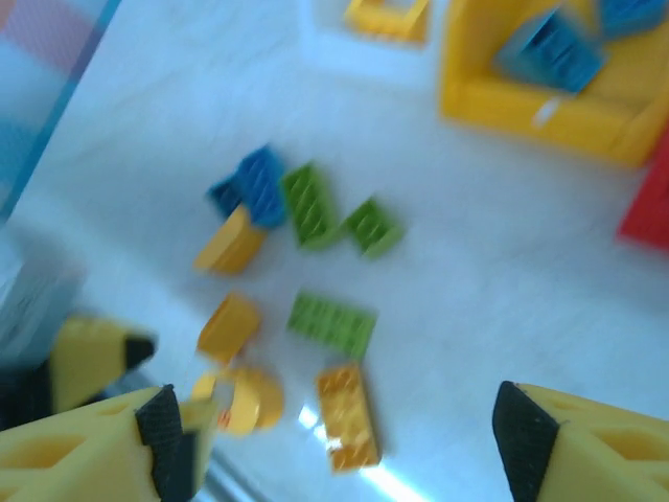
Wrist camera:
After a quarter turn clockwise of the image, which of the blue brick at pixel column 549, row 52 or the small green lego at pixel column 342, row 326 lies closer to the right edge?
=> The blue brick
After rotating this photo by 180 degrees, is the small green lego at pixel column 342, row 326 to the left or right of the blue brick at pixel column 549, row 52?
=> Right
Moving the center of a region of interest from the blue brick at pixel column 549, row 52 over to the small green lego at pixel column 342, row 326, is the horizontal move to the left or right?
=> Left
